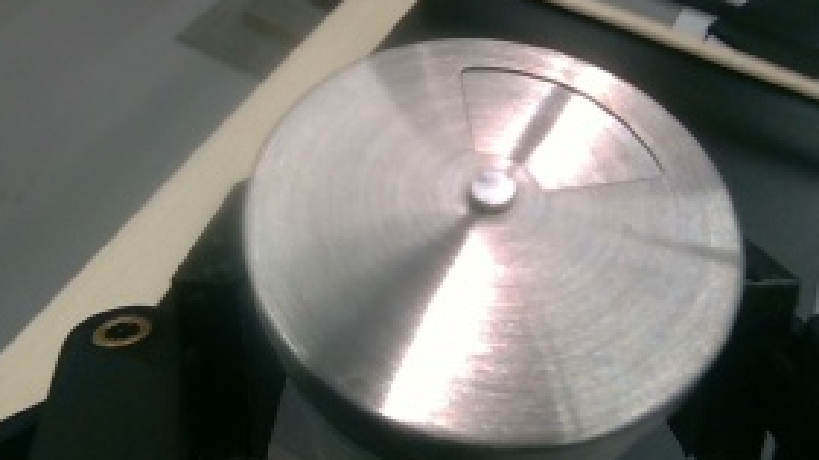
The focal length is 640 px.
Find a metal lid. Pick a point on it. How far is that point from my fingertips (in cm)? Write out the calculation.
Where the fingertips would meet: at (441, 214), depth ≈ 11.4 cm
Metal lid: at (496, 263), depth ≈ 7.0 cm
Ahead = object depth - fingertip depth = 7.0 - 11.4 = -4.4 cm
Right of the fingertips ≈ 0.3 cm
Down from the fingertips ≈ 0.3 cm
Straight-line distance = √(ahead² + right² + down²) = √((-4.4)² + 0.3² + 0.3²) = 4.4 cm
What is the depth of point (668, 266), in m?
0.071
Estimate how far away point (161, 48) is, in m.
1.547
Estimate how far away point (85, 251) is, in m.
1.198
